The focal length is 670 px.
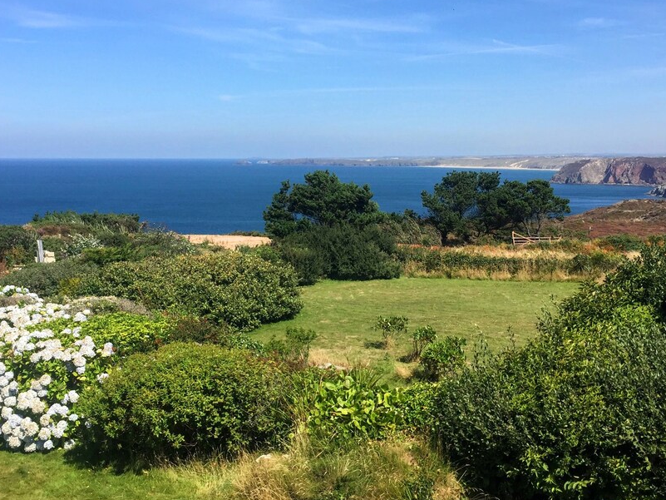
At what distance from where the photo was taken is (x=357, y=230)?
70.1ft

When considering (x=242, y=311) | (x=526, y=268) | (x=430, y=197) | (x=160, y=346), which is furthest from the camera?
(x=430, y=197)

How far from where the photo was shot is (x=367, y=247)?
63.3ft

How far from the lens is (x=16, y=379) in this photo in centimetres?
754

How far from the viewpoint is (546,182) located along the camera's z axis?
40.9 metres

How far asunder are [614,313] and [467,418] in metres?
3.58

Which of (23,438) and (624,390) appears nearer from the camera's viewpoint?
(624,390)

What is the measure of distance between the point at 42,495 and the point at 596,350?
5143 mm

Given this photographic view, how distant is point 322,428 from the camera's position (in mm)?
6164

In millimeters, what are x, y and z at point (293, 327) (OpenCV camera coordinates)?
(-745, 1426, 12461)

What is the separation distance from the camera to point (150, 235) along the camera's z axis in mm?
20992

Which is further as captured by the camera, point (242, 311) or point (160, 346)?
point (242, 311)

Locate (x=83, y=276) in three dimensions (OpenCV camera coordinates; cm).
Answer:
(-507, 54, 1344)

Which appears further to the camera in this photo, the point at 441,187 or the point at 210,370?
the point at 441,187

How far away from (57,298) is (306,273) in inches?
292

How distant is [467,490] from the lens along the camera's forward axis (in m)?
5.55

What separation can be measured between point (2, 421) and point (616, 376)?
6.24 m

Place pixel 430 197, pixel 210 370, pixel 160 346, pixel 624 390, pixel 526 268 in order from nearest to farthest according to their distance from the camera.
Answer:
pixel 624 390 → pixel 210 370 → pixel 160 346 → pixel 526 268 → pixel 430 197

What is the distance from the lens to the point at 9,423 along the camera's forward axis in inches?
279

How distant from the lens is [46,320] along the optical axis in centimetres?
865

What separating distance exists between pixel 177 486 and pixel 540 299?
11.1 m

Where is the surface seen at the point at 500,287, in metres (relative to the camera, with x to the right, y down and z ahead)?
(4.25, 0.94, 17.28)

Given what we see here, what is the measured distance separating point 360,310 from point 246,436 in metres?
7.70
